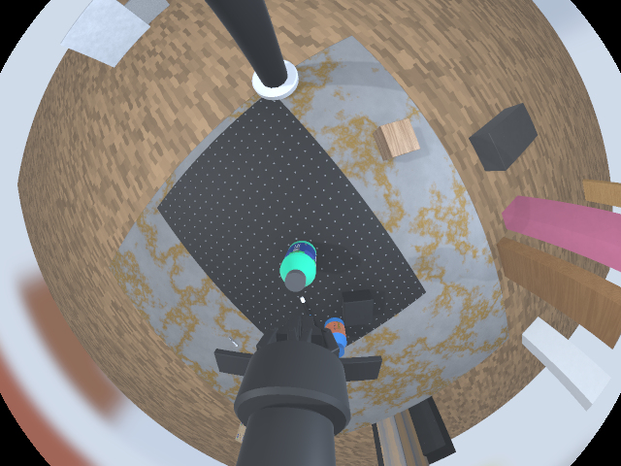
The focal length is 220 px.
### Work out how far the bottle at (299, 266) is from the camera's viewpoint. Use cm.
31.8cm

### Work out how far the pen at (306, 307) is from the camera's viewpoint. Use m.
0.443m

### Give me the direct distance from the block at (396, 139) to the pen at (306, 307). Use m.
0.370m

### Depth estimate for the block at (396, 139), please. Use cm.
31.9cm

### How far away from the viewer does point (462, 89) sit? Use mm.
1018mm

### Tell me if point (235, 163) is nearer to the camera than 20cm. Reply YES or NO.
NO

